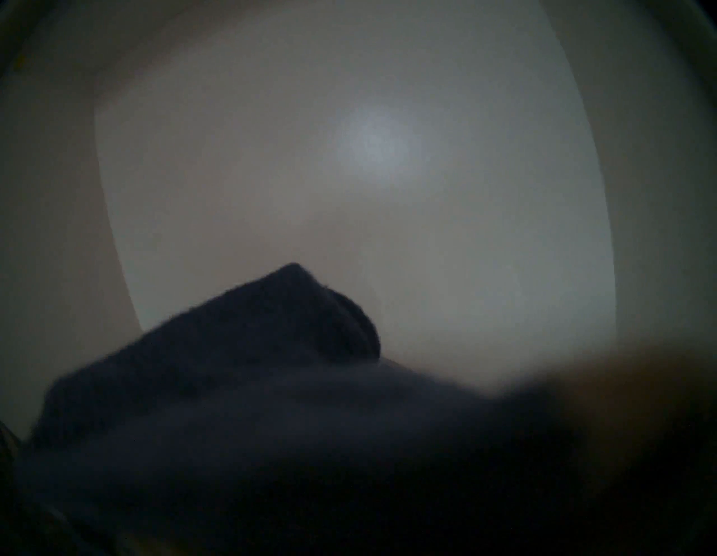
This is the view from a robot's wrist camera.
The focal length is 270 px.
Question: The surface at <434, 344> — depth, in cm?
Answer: 48.6cm.

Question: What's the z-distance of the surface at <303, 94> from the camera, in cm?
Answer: Close to 44.2cm.

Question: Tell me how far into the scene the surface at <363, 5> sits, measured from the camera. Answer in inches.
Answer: It's 15.8in away.

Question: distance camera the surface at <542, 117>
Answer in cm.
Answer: 40.2cm.

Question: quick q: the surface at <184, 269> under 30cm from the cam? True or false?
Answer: False

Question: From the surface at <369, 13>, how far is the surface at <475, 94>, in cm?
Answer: Around 23.4cm, point to point.

